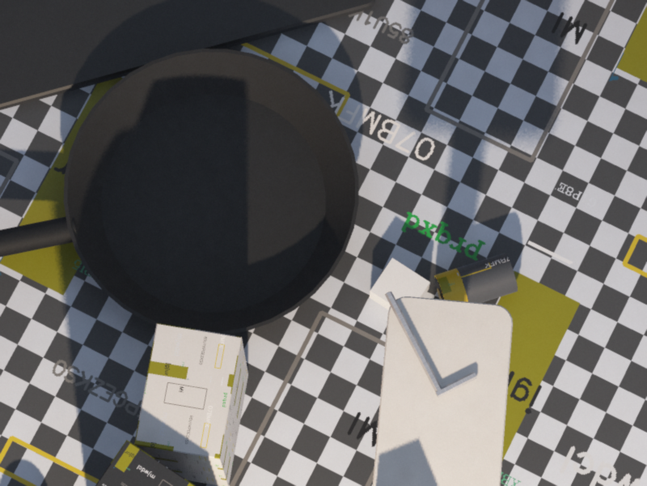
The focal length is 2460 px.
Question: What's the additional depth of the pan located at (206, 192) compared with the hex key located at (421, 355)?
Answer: 0.3 metres

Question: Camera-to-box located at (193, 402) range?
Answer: 1.8 metres

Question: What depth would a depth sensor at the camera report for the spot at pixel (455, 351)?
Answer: 1.8 metres

